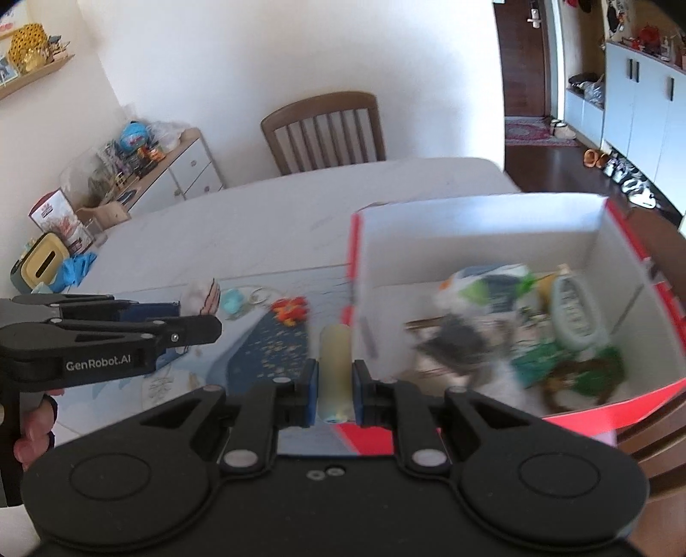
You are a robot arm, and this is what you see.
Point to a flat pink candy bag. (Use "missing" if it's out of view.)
missing

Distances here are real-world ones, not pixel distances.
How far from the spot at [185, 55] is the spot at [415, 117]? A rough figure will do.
97 centimeters

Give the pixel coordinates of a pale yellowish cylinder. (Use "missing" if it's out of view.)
[335, 364]

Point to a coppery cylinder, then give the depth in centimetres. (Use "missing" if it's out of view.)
missing

